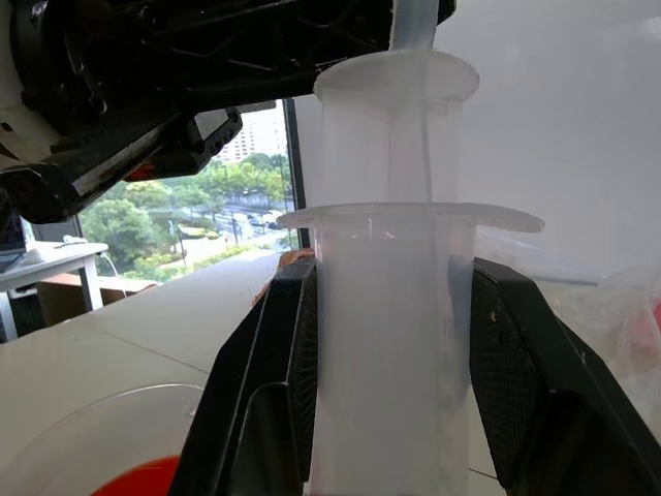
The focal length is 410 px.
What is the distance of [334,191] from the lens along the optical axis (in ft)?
0.296

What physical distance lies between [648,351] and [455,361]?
0.969 feet

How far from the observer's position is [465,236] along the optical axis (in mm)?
81

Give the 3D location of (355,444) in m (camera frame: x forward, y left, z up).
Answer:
(0.087, -0.006, -0.043)

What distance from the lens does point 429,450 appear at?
0.277ft

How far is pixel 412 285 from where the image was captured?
0.263 ft

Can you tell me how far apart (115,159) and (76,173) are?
0.013 m

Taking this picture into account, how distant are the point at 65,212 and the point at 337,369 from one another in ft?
0.214

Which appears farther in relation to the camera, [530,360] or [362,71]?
[362,71]

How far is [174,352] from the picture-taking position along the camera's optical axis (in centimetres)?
47.9

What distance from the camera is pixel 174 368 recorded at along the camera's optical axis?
1.443 ft

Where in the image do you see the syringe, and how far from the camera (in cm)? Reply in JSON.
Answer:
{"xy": [387, 311], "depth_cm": 8.1}

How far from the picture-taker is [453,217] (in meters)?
0.079

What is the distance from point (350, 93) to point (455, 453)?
0.080 meters

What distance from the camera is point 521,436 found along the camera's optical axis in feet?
0.203

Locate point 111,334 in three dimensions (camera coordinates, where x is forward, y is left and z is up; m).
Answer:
(0.557, 0.300, -0.124)

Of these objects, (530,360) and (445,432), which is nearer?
(530,360)
